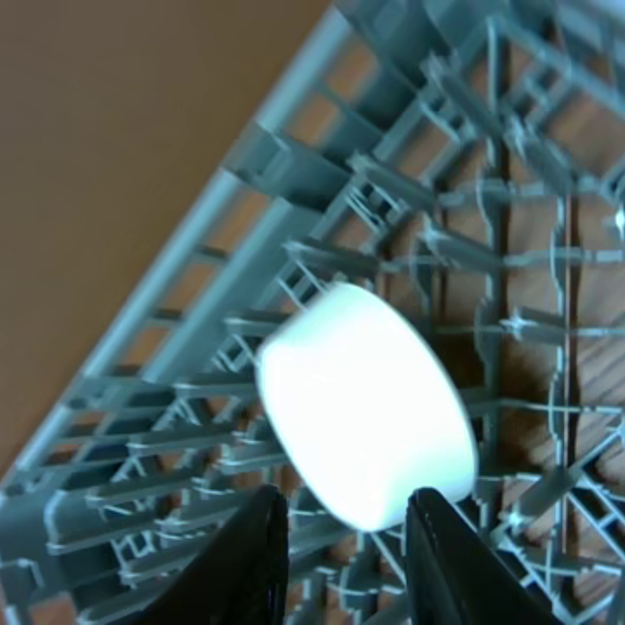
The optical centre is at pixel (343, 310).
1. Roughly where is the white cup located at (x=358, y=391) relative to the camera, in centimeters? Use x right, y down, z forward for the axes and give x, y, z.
(0.6, 3.5, 24.6)
